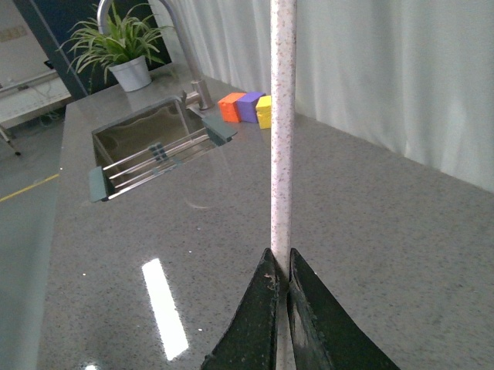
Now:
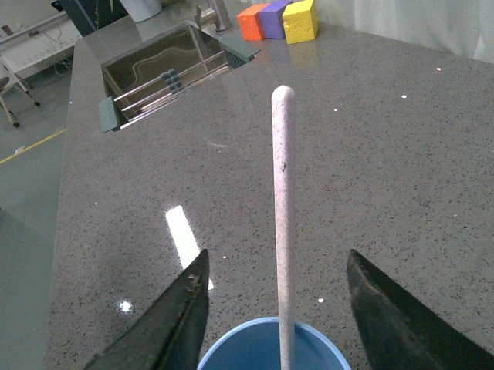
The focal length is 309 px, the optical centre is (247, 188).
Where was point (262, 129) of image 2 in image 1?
[236, 209]
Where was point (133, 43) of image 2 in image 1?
[123, 113]
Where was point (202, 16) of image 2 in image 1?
[187, 98]
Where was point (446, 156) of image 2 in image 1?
[380, 242]
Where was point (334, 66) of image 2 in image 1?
[298, 153]
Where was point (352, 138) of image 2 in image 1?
[309, 222]
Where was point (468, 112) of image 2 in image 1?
[398, 205]
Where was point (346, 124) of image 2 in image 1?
[306, 209]
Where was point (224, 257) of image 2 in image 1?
[199, 329]
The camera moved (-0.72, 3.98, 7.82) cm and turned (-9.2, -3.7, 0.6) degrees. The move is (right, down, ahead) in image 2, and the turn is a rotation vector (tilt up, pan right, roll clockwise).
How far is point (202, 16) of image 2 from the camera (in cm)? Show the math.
In image 1: (187, 98)
Lens distortion: small
Without the rotation = (187, 98) rotated by (9.2, 3.7, -0.6) degrees = (203, 43)
Parallax in y = 43 - 16 = 27 px
Pixels from centre = 43 - 188 = -145 px
Depth = (focal length * move down - pixels from centre * move ahead) / parallax = (309 * 3.98 - (-145) * 7.82) / 27 = (1229.82 - (-1133.9)) / 27 = 2363.72 / 27 = 87.5 cm
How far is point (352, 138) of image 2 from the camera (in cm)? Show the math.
In image 1: (309, 222)
Lens distortion: small
Without the rotation = (309, 222) rotated by (9.2, 3.7, -0.6) degrees = (330, 172)
Parallax in y = 172 - 138 = 34 px
Pixels from centre = 172 - 188 = -16 px
Depth = (focal length * move down - pixels from centre * move ahead) / parallax = (309 * 3.98 - (-16) * 7.82) / 34 = (1229.82 - (-125.12)) / 34 = 1354.94 / 34 = 39.9 cm
